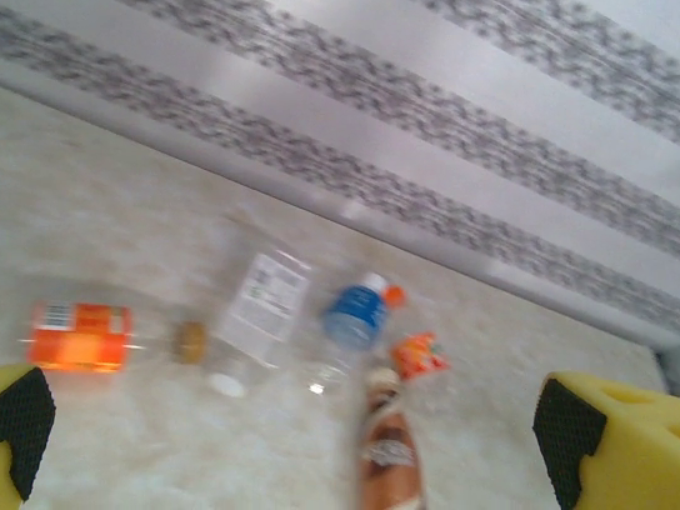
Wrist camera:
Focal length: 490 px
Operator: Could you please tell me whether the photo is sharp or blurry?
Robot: The photo is rather blurry, with soft edges on the objects.
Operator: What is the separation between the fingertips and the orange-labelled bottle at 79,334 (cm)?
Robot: 36.0 cm
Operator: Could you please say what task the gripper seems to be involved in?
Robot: Possibly picking up or sorting bottles
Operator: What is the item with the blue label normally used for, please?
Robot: Holding a drink
